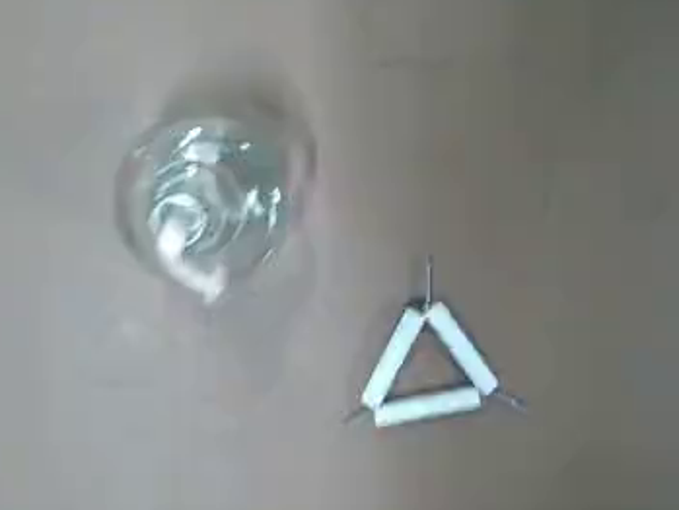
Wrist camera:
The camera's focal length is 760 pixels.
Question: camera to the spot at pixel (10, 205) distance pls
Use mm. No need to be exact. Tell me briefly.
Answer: The camera is 377 mm from the spot at pixel (10, 205).

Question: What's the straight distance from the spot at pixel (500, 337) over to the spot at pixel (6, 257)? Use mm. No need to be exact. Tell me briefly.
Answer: Somewhere around 258 mm.

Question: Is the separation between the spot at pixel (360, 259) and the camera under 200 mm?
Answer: no

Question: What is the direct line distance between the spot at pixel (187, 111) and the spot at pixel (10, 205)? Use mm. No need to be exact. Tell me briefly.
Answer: I get 102 mm.

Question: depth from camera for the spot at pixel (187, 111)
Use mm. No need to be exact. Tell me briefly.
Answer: The camera is 369 mm from the spot at pixel (187, 111).

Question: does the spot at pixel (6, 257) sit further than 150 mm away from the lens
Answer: yes

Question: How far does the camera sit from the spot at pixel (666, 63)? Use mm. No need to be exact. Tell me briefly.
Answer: The camera is 366 mm from the spot at pixel (666, 63).

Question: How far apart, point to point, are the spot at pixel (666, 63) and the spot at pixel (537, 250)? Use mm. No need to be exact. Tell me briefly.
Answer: My estimate is 103 mm.

